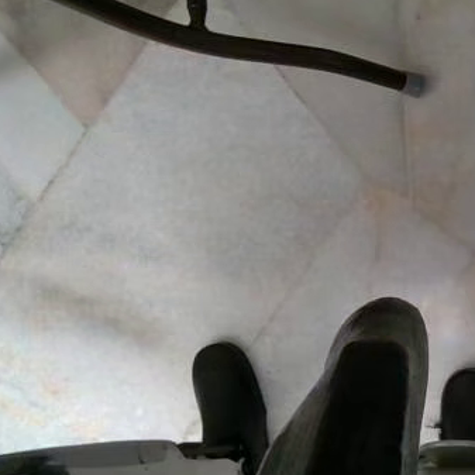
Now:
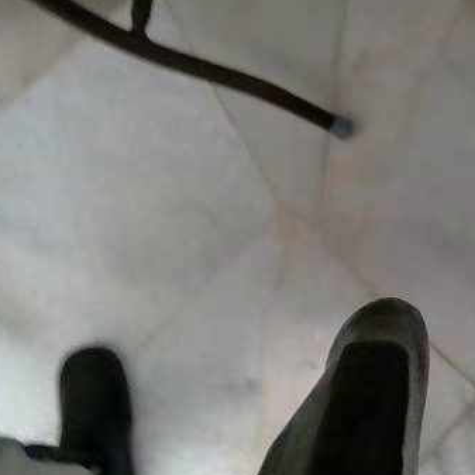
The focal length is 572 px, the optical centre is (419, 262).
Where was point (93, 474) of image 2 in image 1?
[239, 464]
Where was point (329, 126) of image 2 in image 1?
[401, 85]
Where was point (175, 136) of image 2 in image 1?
[250, 125]
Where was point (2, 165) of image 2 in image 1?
[99, 185]
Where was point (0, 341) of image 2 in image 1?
[131, 351]
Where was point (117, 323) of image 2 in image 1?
[230, 319]
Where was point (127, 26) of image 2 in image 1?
[185, 20]
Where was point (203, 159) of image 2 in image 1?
[281, 144]
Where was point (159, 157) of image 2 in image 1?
[239, 149]
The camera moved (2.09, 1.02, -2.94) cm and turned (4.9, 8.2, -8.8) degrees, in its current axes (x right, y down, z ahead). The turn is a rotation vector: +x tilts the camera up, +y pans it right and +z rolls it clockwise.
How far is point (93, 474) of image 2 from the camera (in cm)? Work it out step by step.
Same point in image 1: (239, 464)
Lens distortion: small
Without the rotation = (239, 464) rotated by (-4.9, -8.2, 8.8) degrees = (100, 496)
Shift in y = 496 - 474 = 22 px
Pixels from centre = 496 - 262 = 234 px
Depth = (focal length × move down - pixels from centre × move ahead) / shift = (572 × 1.02 - 234 × (-2.94)) / 22 = (583.44 - (-687.96)) / 22 = 1271.4 / 22 = 57.8 cm
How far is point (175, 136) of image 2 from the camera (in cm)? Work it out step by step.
Same point in image 1: (250, 125)
Lens distortion: small
Without the rotation = (250, 125) rotated by (-4.9, -8.2, 8.8) degrees = (181, 139)
Shift in x = 181 - 175 = 6 px, too small to triangulate
Depth ≈ 67.7 cm
